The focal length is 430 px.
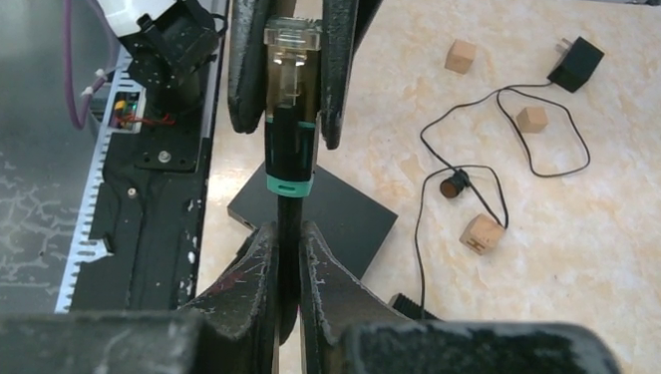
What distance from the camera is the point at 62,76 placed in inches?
20.14

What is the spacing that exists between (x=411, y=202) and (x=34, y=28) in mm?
537

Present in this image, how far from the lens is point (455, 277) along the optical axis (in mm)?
487

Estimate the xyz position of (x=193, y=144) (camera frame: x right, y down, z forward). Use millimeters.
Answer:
(-160, -50, 496)

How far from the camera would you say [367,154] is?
1.757 feet

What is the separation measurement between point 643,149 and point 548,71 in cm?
16.1

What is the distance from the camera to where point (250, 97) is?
0.087 meters

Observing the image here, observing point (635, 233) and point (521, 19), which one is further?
point (521, 19)

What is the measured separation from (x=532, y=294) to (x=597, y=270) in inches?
3.58

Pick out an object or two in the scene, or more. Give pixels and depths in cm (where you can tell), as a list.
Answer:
- black cable [421, 268]
- plug [292, 59]: 8.6 cm
- black power adapter [576, 64]: 60.7 cm

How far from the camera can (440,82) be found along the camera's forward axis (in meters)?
0.599

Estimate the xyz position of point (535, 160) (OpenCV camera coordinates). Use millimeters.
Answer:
(264, -35, 568)

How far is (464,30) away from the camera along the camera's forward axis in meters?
0.646

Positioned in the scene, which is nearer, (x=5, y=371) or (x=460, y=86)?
(x=5, y=371)

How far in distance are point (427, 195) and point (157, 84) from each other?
0.328m

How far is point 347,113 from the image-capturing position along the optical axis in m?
0.556

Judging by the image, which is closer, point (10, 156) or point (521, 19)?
point (10, 156)

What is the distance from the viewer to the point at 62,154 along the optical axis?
47.0cm
